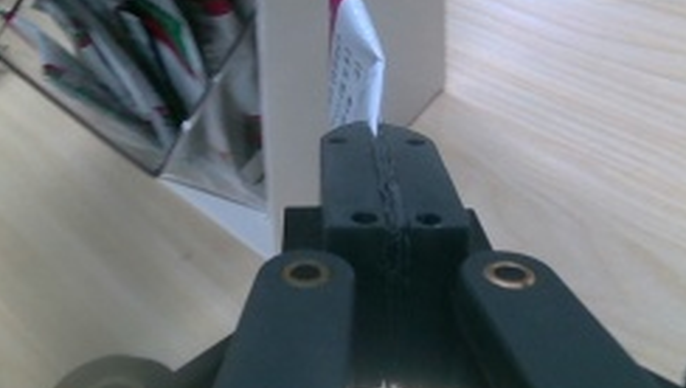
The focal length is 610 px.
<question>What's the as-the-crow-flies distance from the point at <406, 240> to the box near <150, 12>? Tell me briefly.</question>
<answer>Roughly 5.9 inches.</answer>
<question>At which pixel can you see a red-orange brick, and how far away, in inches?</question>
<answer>I can't tell, because I don't see any red-orange brick.</answer>
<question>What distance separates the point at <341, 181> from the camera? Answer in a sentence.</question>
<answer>The camera is 3.6 inches from the point at <341, 181>.</answer>
